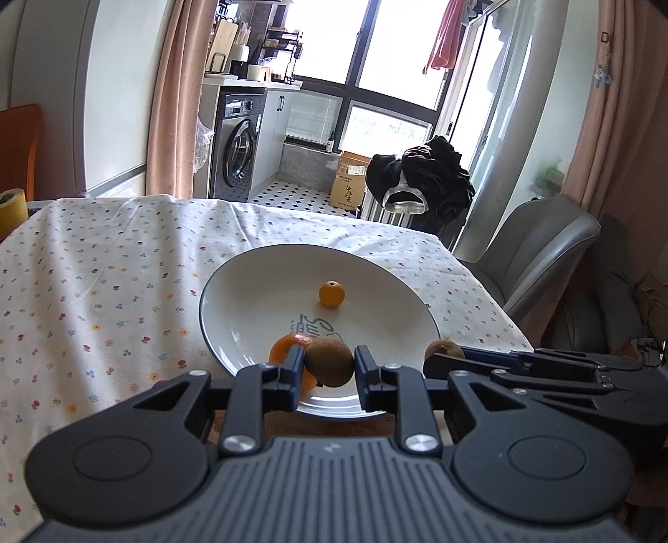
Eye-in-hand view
[INFO] depth to point (358, 283) (cm): 32.9
[INFO] point (429, 412) depth (cm): 7.1
[INFO] closest to lens, point (547, 273) or point (144, 400): point (144, 400)
[INFO] range to point (201, 196) (cm): 149.8
[INFO] point (184, 230) vs point (262, 224) closest: point (184, 230)
[INFO] measured distance point (201, 196) to point (144, 400) (cm): 162.7
